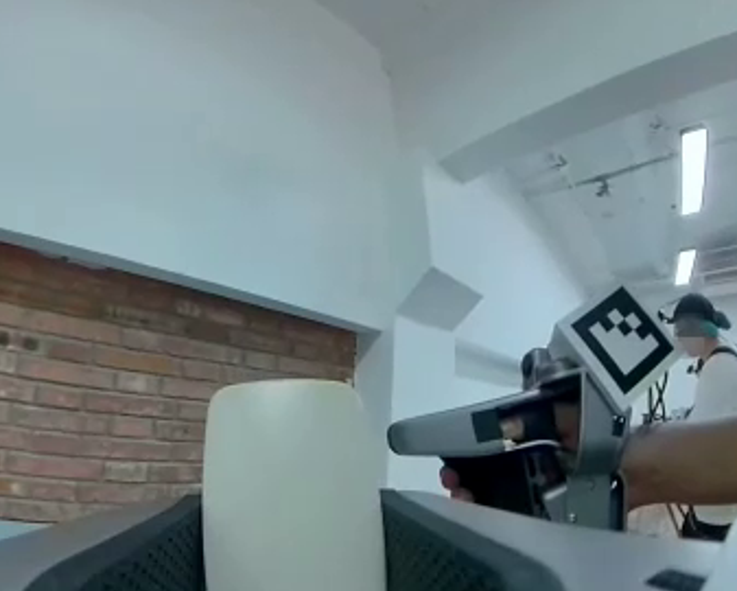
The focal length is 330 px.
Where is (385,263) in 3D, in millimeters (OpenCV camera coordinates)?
(69, -122, 1299)

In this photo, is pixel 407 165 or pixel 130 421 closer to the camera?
pixel 130 421

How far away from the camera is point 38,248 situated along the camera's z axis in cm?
52.2

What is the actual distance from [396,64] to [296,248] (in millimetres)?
1380

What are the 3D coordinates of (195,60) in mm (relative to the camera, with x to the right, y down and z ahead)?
(-506, -784, 865)

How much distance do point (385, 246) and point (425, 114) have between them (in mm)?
692

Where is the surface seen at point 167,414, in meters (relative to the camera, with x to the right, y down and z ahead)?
(-0.523, 0.315, 0.725)

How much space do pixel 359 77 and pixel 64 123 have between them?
1.349 m

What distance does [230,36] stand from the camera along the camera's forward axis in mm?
993

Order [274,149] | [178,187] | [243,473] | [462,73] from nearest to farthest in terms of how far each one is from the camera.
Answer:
[243,473]
[178,187]
[274,149]
[462,73]

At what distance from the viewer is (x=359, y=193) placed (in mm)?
1290

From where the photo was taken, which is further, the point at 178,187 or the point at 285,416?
the point at 178,187

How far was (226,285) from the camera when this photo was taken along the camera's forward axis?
807 millimetres

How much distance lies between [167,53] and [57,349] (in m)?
0.938

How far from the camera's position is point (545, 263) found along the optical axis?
128.23 inches

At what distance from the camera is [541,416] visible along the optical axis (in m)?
0.193

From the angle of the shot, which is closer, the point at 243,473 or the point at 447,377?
the point at 243,473

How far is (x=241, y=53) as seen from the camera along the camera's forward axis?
1.010 metres

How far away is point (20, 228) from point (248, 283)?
1.880 feet

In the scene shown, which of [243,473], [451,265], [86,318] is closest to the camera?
[243,473]

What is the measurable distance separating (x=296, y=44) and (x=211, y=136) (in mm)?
744

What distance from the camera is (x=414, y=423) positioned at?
21.4 cm

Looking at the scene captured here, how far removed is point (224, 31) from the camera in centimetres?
97.7
